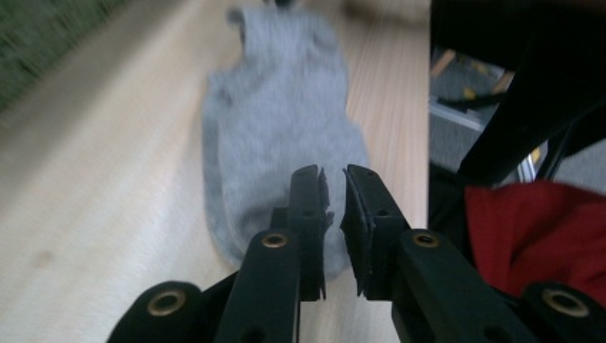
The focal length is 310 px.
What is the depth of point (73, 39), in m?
0.154
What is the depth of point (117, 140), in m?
0.139
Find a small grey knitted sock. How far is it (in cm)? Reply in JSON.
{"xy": [279, 129], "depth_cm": 13.6}
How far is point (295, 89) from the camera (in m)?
0.157
